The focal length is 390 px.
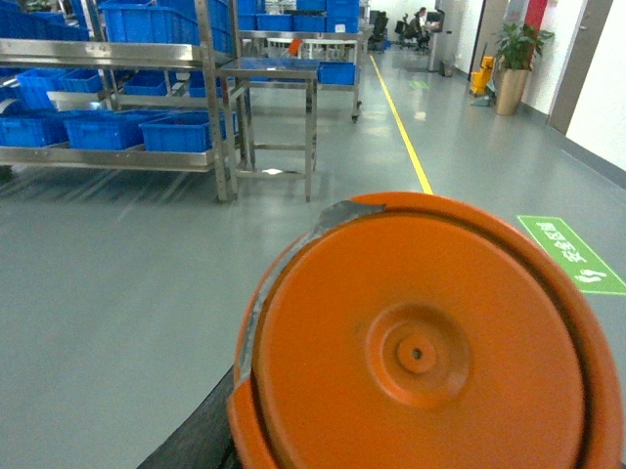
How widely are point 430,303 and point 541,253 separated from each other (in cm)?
2.2

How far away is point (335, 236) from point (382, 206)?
0.011 meters

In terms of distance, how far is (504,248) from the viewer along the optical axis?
71 mm

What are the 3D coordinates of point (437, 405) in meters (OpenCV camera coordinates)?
(0.022, 0.031, 0.075)

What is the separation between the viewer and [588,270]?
1929 millimetres

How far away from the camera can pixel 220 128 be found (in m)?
2.238

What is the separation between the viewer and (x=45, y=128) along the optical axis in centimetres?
223.3

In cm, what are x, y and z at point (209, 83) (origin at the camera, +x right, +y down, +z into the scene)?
(-58.4, -84.1, 205.7)

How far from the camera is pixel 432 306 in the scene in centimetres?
7.8

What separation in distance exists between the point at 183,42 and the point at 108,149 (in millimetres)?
742

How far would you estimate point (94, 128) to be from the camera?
2182 mm

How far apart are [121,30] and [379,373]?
7.505 feet

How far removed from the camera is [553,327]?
0.228 ft

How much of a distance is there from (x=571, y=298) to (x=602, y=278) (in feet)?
7.274

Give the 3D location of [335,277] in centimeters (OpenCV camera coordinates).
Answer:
(0.3, 0.7, 8.0)

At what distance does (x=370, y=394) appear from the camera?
0.252 ft

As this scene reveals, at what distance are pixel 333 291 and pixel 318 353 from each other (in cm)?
1.3

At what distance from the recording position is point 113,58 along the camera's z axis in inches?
75.00
